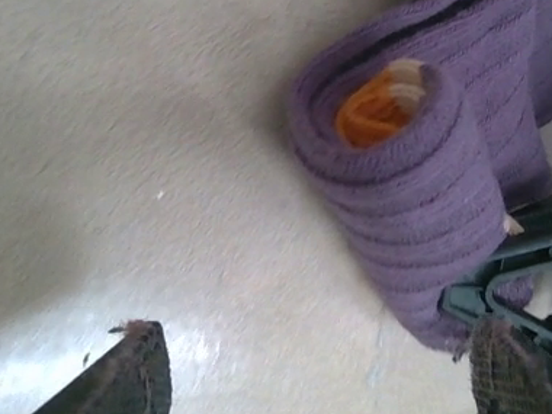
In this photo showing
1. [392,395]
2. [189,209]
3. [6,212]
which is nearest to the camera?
[6,212]

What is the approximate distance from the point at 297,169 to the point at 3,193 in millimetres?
65

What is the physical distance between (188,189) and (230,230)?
0.01 m

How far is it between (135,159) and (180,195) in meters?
0.01

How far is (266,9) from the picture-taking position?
0.12 metres

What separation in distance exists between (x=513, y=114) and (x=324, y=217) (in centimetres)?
6.3

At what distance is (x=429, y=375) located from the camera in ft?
0.63

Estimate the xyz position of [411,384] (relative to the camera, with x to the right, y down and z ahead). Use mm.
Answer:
(44, 57, 187)

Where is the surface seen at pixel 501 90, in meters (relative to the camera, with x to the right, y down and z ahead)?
(0.061, -0.031, 0.147)

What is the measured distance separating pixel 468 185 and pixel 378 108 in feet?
0.09

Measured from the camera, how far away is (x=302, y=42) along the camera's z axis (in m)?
0.13

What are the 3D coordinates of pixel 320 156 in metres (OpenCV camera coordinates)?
(0.010, -0.011, 0.122)

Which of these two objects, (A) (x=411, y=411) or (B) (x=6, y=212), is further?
(A) (x=411, y=411)

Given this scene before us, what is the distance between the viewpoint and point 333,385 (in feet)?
0.54

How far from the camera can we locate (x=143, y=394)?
85mm

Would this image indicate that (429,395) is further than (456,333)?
Yes

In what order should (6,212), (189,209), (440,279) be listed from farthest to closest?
(440,279) > (189,209) > (6,212)

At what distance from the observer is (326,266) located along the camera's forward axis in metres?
0.15

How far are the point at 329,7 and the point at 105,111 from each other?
0.195ft

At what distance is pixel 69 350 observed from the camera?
0.380 feet

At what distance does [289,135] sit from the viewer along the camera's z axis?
135mm

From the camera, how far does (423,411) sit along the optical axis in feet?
0.64

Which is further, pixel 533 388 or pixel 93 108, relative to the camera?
pixel 93 108
